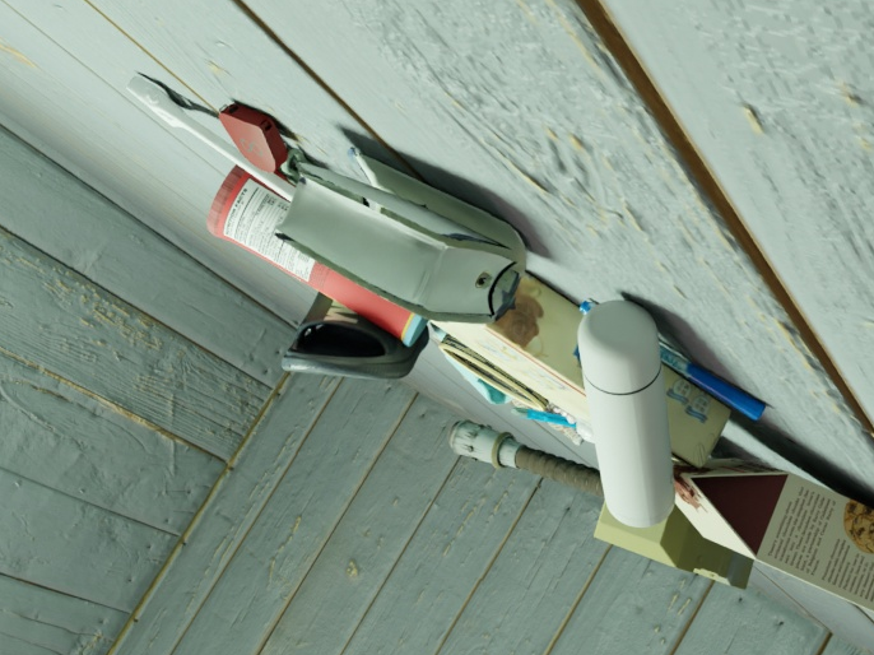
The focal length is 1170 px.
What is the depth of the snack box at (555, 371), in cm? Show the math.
Edge pixels: (437, 324), (728, 418)
Real size parallel to the image plane: about 24.7 cm
Apparent size = sqrt((728 - 437)^2 + (418 - 324)^2) = 306 px
Depth = focal length * real size / apparent size = 1170 * 24.7 / 306 = 94.4 cm
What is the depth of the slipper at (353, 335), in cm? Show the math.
Edge pixels: (297, 331), (413, 368)
Real size parallel to the image plane: about 11.8 cm
Apparent size = sqrt((413 - 297)^2 + (368 - 331)^2) = 122 px
Depth = focal length * real size / apparent size = 1170 * 11.8 / 122 = 113.2 cm
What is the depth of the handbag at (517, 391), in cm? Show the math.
Edge pixels: (434, 335), (588, 438)
Real size parallel to the image plane: about 21.2 cm
Apparent size = sqrt((588 - 434)^2 + (438 - 335)^2) = 185 px
Depth = focal length * real size / apparent size = 1170 * 21.2 / 185 = 134.1 cm
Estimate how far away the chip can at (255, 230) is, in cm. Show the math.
Edge pixels: (217, 193), (419, 341)
Real size parallel to the image plane: about 22.6 cm
Apparent size = sqrt((419 - 217)^2 + (341 - 193)^2) = 250 px
Depth = focal length * real size / apparent size = 1170 * 22.6 / 250 = 105.8 cm
